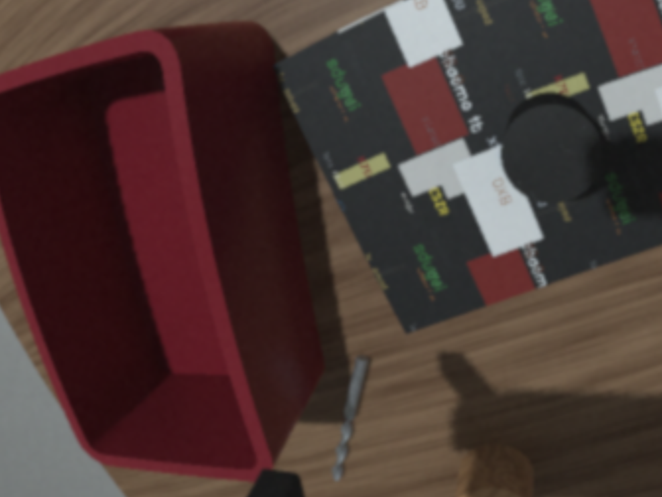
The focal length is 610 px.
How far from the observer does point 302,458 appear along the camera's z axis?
321mm

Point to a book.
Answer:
(592, 38)

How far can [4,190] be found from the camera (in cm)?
22.7

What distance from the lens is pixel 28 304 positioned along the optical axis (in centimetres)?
23.9

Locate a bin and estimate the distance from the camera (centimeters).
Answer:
(134, 245), 29.7 centimeters

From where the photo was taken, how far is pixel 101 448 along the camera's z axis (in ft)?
0.87

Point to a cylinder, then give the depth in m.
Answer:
[495, 494], 0.253 m

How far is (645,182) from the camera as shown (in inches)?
7.84

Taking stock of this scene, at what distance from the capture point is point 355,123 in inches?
8.94

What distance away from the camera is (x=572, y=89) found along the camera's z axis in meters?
0.20

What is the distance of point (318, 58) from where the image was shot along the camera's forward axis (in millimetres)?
223
